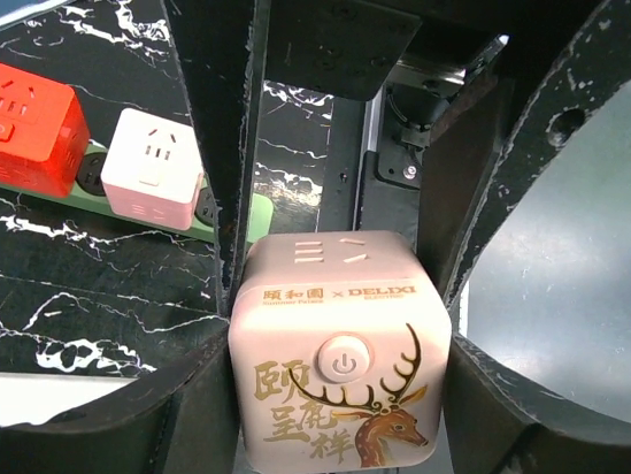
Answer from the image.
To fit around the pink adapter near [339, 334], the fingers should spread 5.5 centimetres.
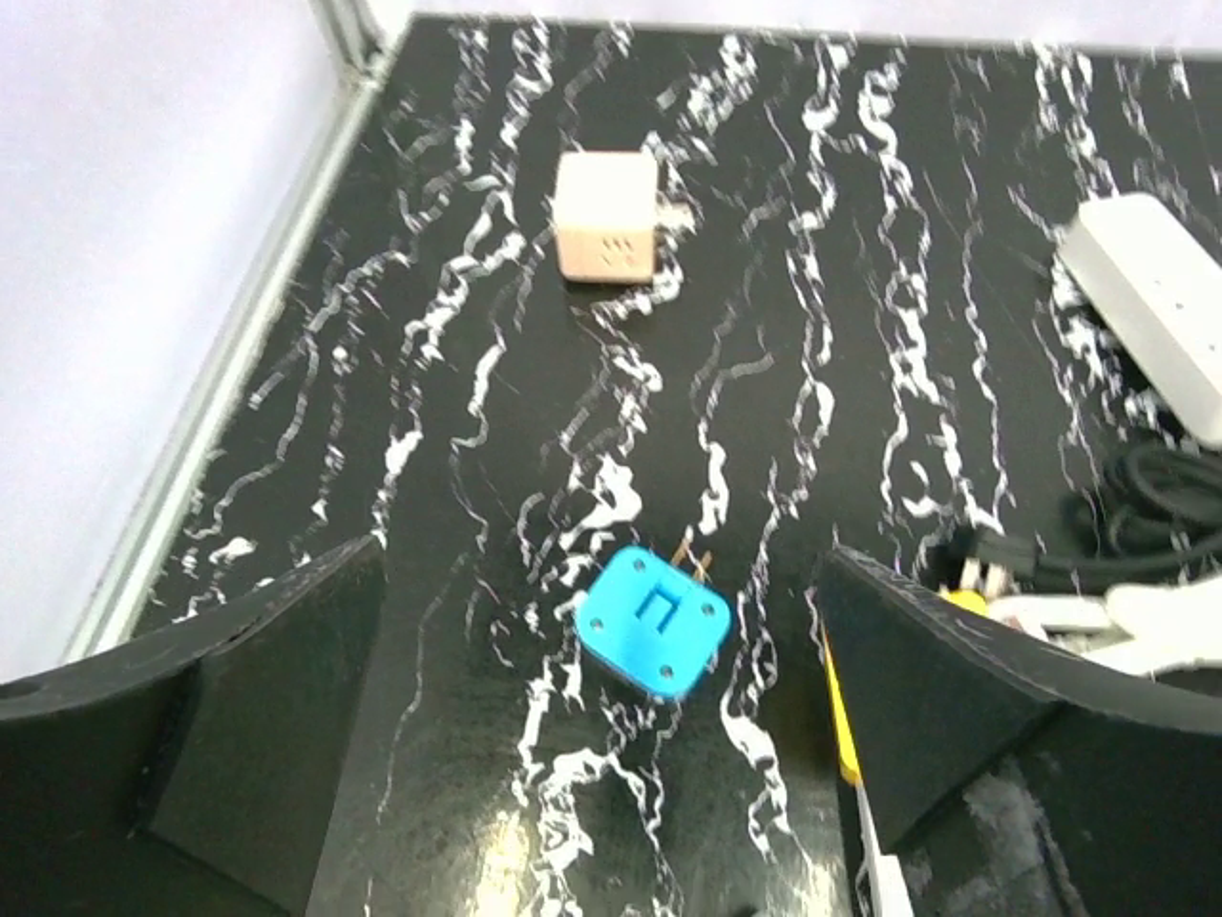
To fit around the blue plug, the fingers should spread 6.5 centimetres.
